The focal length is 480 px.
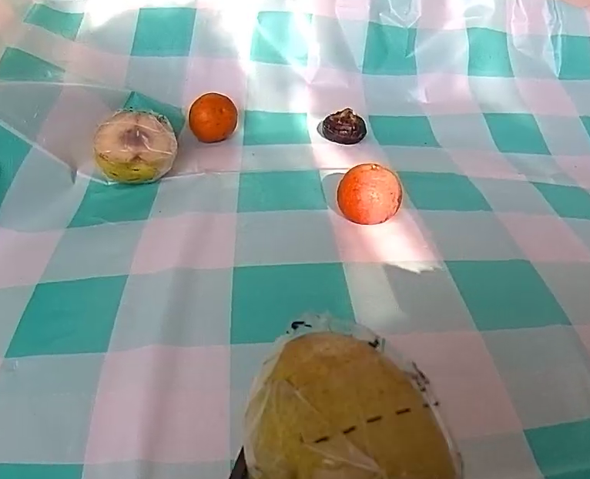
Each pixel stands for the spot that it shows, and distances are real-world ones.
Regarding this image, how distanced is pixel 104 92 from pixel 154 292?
0.191 m

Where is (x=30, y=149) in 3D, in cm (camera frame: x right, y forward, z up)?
(-17.5, 27.8, 6.7)

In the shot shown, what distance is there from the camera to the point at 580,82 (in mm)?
447

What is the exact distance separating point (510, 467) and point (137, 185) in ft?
0.947

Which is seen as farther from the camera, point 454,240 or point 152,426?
point 454,240

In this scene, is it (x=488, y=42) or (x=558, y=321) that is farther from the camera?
(x=488, y=42)

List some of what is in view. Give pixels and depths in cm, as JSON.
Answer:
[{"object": "desk", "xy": [119, 328], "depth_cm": 20.6}, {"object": "dark wrinkled small fruit", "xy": [343, 128], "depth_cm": 38.0}, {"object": "small tangerine", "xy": [212, 118], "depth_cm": 37.3}]

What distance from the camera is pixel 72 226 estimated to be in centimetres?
28.5

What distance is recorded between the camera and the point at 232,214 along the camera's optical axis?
11.39 inches

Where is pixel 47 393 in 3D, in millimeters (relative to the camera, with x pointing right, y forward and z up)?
(-106, 174, -59)

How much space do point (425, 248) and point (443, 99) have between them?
0.816 ft

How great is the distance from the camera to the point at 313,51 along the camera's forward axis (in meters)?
0.440

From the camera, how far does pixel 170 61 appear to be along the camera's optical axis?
1.359 feet

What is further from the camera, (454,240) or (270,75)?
(270,75)

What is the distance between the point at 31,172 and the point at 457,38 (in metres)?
0.409

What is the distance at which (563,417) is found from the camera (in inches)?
6.35

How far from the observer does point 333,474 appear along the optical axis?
0.073 metres

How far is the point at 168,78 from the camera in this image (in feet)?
1.349
